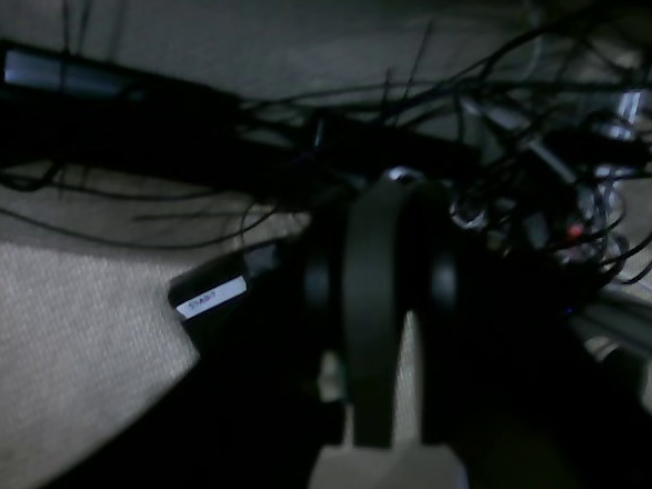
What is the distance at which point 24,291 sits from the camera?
2.089 feet

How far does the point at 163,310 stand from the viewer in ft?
2.18

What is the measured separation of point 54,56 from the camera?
59.7cm

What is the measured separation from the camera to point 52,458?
667 millimetres

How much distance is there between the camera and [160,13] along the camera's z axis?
0.61 metres

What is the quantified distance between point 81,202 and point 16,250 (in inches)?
2.93

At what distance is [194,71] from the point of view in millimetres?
629

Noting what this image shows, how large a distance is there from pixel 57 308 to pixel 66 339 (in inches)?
1.28

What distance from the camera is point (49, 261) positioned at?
63.7cm

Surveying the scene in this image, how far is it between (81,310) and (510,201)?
458 millimetres

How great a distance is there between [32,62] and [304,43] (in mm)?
244

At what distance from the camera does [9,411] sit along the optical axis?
652mm

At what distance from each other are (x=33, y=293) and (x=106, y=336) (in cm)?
7.6

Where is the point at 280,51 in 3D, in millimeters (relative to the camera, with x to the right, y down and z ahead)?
(-42, -194, 639)

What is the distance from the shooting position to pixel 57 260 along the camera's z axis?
2.095 ft

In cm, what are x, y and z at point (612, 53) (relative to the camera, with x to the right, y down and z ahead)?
(34.7, -23.2, 69.7)

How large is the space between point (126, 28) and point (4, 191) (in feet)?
0.61

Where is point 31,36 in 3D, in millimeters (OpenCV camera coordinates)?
(-253, -183, 592)
